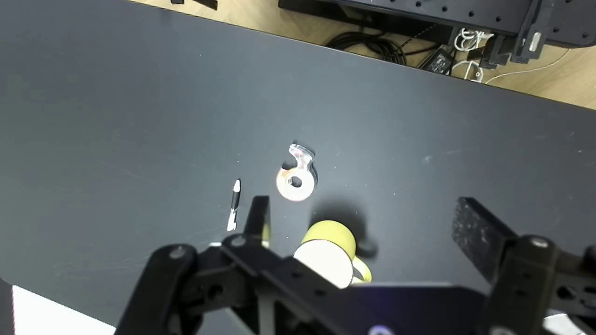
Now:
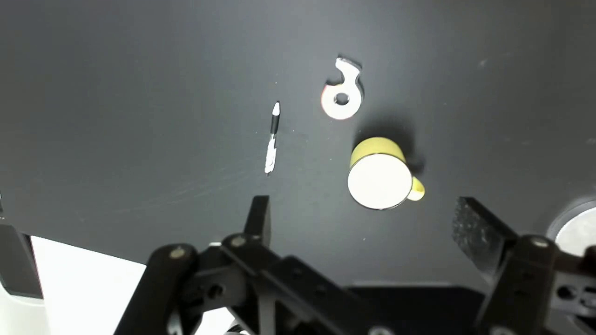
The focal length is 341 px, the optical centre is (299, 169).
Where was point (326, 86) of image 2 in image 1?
[281, 169]
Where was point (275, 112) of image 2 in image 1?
[236, 189]
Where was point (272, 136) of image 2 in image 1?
[232, 210]
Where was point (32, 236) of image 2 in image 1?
[13, 285]
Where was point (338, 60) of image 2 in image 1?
[292, 147]
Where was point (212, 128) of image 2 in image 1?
[178, 199]
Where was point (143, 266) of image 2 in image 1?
[109, 327]
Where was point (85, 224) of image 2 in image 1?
[59, 279]
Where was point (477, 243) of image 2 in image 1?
on the gripper
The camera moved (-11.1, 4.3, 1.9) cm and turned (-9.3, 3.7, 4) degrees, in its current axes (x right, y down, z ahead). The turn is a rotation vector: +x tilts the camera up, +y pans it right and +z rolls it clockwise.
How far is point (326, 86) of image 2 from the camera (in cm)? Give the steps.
In image 1: (281, 169)
Lens distortion: small
Without the rotation = (281, 169) rotated by (9.3, -3.7, -4) degrees = (256, 115)
Shift in x = 256 - 326 = -70 px
Pixels from centre = 256 - 299 = -43 px
Depth = (focal length * move right - pixels from centre * move ahead) / shift = (341 * (-11.1) - (-43) * 1.9) / (-70) = (-3785.1 - (-81.7)) / (-70) = -3703.4 / (-70) = 52.9 cm
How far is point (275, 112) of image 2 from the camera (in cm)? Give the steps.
In image 1: (236, 189)
Lens distortion: small
Without the rotation = (236, 189) rotated by (9.3, -3.7, -4) degrees = (212, 139)
Shift in x = 212 - 275 = -63 px
Pixels from centre = 212 - 299 = -87 px
Depth = (focal length * move right - pixels from centre * move ahead) / shift = (341 * (-11.1) - (-87) * 1.9) / (-63) = (-3785.1 - (-165.3)) / (-63) = -3619.8 / (-63) = 57.5 cm
